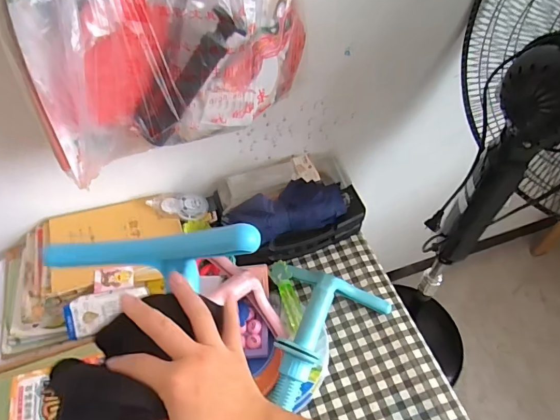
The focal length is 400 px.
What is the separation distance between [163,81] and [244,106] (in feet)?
0.42

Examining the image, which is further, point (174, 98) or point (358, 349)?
point (358, 349)

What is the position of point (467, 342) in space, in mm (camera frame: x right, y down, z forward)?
(607, 429, 1278)

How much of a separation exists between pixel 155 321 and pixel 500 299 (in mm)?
1354

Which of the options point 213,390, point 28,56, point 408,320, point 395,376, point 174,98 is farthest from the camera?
point 408,320

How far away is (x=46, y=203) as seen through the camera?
1215mm

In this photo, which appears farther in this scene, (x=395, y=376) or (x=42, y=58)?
(x=395, y=376)

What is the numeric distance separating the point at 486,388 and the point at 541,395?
0.530 feet

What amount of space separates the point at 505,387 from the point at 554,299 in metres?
0.34

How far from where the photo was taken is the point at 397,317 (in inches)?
26.63

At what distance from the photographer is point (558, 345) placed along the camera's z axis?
1250mm

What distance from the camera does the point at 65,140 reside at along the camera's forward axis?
1.579 ft

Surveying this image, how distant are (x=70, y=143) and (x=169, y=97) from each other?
13.1 centimetres

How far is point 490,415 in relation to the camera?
3.764 ft

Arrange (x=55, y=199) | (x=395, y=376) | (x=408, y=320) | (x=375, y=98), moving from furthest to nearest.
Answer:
(x=55, y=199) > (x=375, y=98) > (x=408, y=320) > (x=395, y=376)

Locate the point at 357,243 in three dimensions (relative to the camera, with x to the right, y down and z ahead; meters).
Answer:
(0.152, 0.065, 0.773)

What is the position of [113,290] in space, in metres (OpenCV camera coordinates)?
(-0.262, 0.127, 0.634)

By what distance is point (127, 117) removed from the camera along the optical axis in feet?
1.64

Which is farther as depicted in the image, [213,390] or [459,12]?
[459,12]

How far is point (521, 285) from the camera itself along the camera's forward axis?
53.61 inches

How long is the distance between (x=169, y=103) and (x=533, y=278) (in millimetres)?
1385

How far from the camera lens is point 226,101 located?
21.84 inches

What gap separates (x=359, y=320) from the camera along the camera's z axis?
26.65 inches
